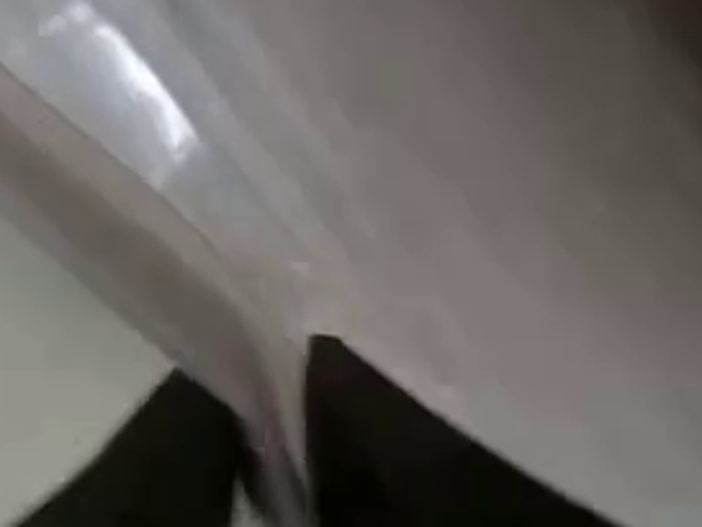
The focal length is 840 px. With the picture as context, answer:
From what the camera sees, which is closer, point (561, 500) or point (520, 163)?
point (561, 500)

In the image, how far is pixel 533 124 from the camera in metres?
0.237

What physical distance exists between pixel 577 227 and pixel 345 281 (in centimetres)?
6.9

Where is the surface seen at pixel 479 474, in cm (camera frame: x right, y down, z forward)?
(1.0, 1.7, 7.3)

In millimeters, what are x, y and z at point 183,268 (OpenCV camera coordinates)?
(-41, 1, 201)

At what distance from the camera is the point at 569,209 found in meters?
0.243

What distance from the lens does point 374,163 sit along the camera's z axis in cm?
22.0

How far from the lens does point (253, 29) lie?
0.206 meters

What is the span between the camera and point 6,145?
0.183 m

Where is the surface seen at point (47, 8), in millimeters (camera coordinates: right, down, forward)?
(-72, -61, 186)

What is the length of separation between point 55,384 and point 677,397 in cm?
17.5

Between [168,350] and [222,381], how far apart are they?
0.382ft

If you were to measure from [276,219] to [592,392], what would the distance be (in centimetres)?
10.4

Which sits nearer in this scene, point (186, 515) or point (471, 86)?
point (186, 515)

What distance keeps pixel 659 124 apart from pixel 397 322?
0.094 meters

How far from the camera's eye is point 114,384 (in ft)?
0.650

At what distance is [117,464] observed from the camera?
6.8 centimetres

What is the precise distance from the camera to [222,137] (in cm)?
20.3

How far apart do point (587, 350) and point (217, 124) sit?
12.1 cm

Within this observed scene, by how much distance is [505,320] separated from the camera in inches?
9.37
